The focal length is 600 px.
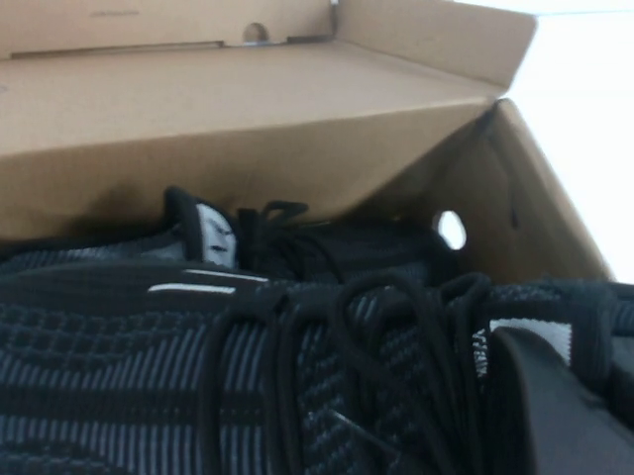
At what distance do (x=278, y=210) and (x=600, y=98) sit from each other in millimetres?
420

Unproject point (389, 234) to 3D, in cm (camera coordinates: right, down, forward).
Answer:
(4.4, -0.7, 34.2)

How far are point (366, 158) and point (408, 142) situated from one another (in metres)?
0.024

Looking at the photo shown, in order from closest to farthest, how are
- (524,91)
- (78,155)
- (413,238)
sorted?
(78,155), (413,238), (524,91)

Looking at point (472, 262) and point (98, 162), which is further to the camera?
point (472, 262)

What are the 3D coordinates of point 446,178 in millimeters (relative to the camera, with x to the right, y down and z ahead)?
(80, -40, 360)

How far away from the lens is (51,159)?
0.812 ft

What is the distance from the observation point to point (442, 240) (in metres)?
0.357

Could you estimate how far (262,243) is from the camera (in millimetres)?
259

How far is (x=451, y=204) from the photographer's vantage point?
362 millimetres

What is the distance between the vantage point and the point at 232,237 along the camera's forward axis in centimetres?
25.3

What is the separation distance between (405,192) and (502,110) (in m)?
0.081

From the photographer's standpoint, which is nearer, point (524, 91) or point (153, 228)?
point (153, 228)

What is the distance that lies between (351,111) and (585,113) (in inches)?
14.21

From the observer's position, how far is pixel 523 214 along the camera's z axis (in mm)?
310

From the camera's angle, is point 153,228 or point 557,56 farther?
point 557,56

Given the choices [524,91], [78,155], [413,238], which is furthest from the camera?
[524,91]

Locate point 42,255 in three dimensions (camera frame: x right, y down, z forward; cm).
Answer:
(-12.1, 0.5, 27.0)

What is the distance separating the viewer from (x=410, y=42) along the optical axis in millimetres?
366

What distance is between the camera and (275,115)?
0.927 ft

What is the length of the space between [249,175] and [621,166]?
36.3 centimetres

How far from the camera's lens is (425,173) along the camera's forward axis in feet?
1.167

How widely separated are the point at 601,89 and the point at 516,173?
1.129 feet
